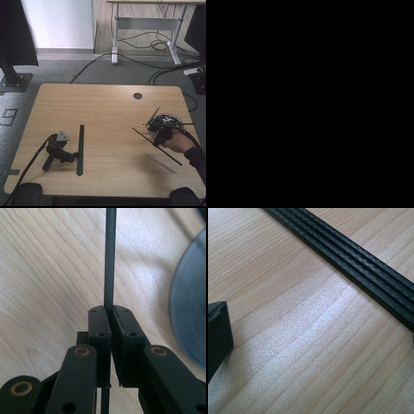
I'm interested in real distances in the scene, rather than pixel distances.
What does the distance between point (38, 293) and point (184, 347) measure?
5.53 inches

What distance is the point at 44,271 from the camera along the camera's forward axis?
15.8cm

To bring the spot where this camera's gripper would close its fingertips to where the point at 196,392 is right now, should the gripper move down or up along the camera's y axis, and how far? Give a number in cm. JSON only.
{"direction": "down", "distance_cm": 1.6}

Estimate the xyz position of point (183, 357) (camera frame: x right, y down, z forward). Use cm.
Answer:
(7.5, 4.3, 17.9)

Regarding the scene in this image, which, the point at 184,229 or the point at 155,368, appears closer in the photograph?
the point at 155,368

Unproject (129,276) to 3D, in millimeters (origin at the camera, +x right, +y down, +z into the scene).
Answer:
(23, -30, 162)

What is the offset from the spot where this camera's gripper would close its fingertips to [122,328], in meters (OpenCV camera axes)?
(0.007, 0.001, -0.029)

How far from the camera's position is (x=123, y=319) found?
9.2 centimetres

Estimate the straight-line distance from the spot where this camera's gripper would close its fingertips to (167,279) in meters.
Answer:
0.082

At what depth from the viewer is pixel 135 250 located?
0.520 ft

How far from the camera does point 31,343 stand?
0.556 ft

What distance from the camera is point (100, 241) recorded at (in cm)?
15.6

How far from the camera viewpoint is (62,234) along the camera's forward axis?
153mm

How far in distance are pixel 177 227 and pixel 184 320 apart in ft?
0.260

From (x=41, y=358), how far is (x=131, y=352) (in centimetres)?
12.1

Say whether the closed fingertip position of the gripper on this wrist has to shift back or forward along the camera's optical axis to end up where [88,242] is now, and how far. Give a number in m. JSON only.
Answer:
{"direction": "forward", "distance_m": 0.043}

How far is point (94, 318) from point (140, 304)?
83mm

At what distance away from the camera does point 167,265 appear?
0.532 feet

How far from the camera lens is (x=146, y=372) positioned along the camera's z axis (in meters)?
0.070

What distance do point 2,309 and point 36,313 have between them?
31mm

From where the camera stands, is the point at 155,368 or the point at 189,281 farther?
the point at 189,281

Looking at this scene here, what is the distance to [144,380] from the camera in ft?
0.246

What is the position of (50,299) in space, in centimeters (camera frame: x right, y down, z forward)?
(-4.7, -1.0, 16.3)
